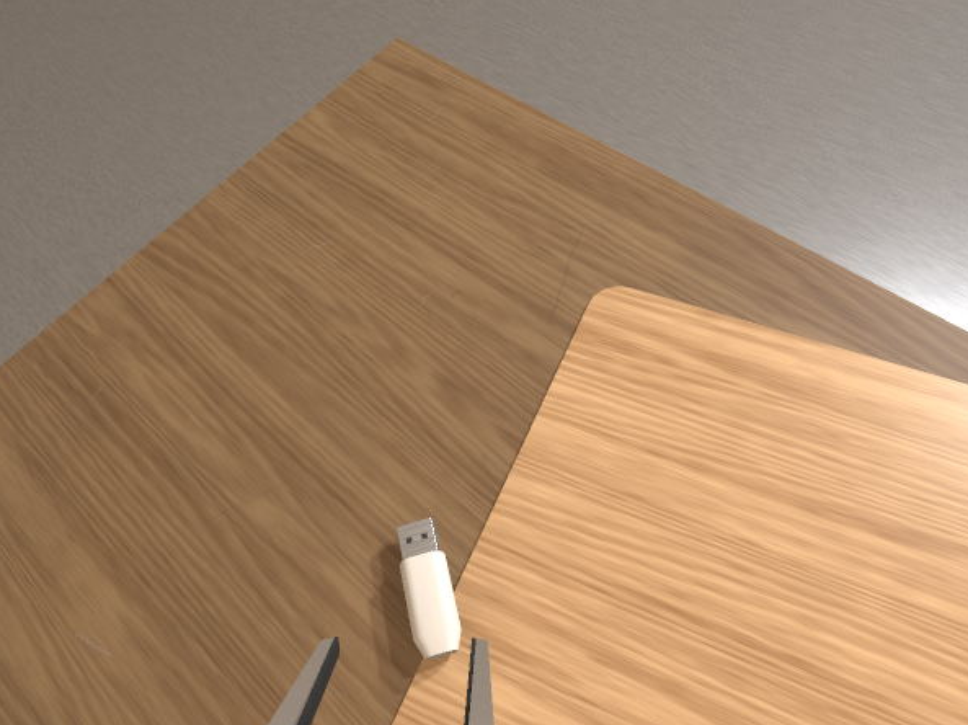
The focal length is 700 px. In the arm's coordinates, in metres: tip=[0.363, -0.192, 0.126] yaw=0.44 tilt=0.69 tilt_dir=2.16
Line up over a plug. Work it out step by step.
Plug: at (428, 590)
Where the gripper would land if it went straight down: (457, 670)
Error right in the image: about -0.007 m
Error up in the image: about 0.022 m
Image right, in the arm's axes = (cos(yaw), sin(yaw)) = (cos(0.44), sin(0.44)) = (0.905, 0.426)
Image up, in the arm's axes = (-sin(yaw), cos(yaw)) = (-0.426, 0.905)
Move = error right * image right + error up * image up = -0.007 * (0.905, 0.426) + 0.022 * (-0.426, 0.905) = (-0.016, 0.017) m
Target = tip + move = (0.363, -0.192) + (-0.016, 0.017) = (0.347, -0.175) m
Length of the move = sqrt((-0.016)^2 + 0.017^2) = 0.023 m
Lined up before moving (within 0.02 m)? 0.023 >= 0.02, so no
